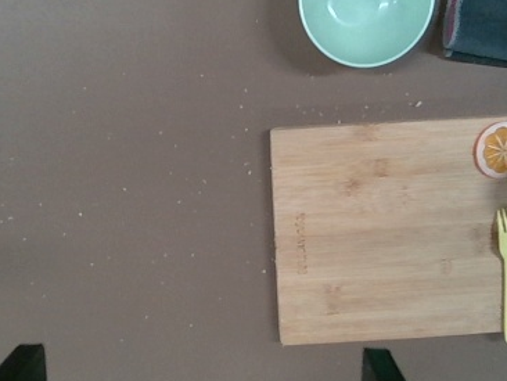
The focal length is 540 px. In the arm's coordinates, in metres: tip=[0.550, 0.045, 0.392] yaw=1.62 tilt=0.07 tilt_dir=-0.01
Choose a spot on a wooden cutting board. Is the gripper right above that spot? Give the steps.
Wooden cutting board: at (387, 254)
Spot straight below the gripper: (231, 151)
Error right in the picture ≈ 0.161 m
Error up in the picture ≈ -0.110 m
Picture right, in the arm's axes = (cos(yaw), sin(yaw)) = (cos(1.62), sin(1.62)) = (-0.049, 0.999)
Picture up, in the arm's axes = (-sin(yaw), cos(yaw)) = (-0.999, -0.049)
Move = error right × picture right + error up × picture up = 0.161 × (-0.049, 0.999) + (-0.110) × (-0.999, -0.049) = (0.102, 0.166) m
Target = tip + move = (0.550, 0.045) + (0.102, 0.166) = (0.652, 0.211) m
Length of the move = √(0.102² + 0.166²) = 0.195 m
Lined up (within 0.02 m)? 0.195 ≥ 0.02, so no
